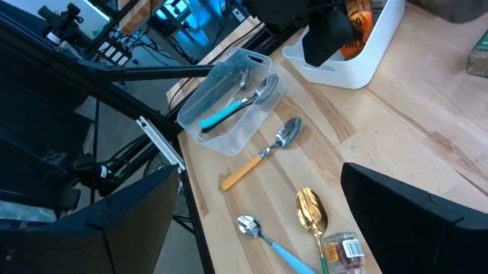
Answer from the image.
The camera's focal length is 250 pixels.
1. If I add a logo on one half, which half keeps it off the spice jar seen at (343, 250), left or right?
Left
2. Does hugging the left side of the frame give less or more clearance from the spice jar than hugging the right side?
More
